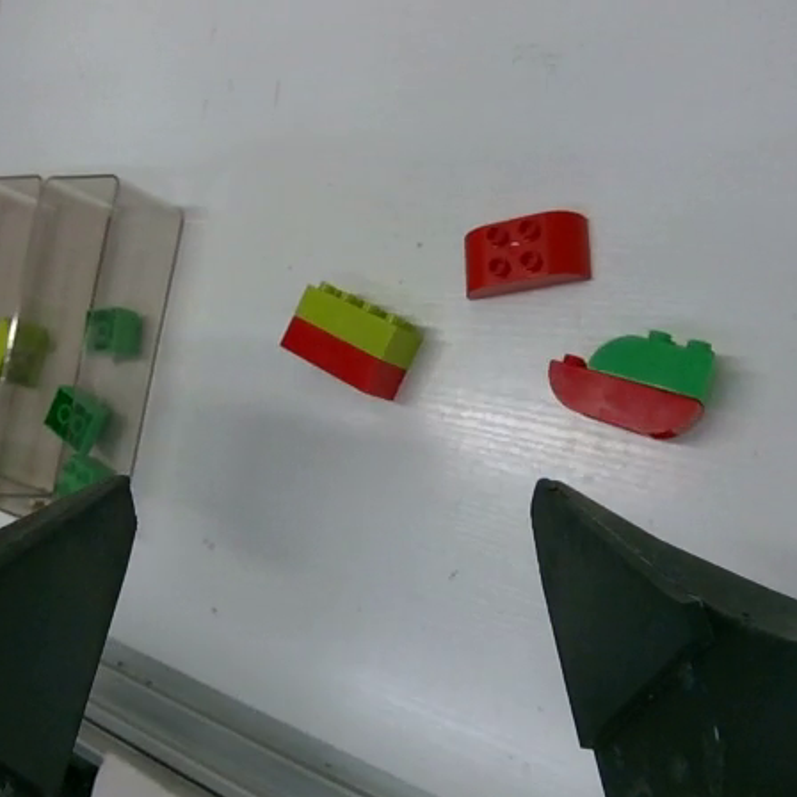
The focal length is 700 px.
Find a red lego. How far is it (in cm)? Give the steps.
Location: (538, 251)
Edge pixels: (467, 262), (588, 242)
Apparent size = √((588 − 467)² + (262 − 242)²) = 123 px
Physical size ≈ 5.9 cm
Distance from the camera = focal length × physical size / apparent size = 700 × 5.9 / 123 = 33.6 cm
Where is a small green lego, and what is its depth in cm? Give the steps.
Location: (79, 417)
Edge pixels: (63, 438), (89, 394)
Apparent size = √((89 − 63)² + (438 − 394)²) = 51 px
Physical size ≈ 3.4 cm
Distance from the camera = focal length × physical size / apparent size = 700 × 3.4 / 51 = 46.7 cm
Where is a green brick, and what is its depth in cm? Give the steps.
Location: (351, 319)
Edge pixels: (305, 295), (415, 350)
Apparent size = √((415 − 305)² + (350 − 295)²) = 123 px
Physical size ≈ 6.7 cm
Distance from the camera = focal length × physical size / apparent size = 700 × 6.7 / 123 = 38.1 cm
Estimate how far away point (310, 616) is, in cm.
39.5
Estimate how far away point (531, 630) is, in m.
0.33
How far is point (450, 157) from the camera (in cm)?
38.5
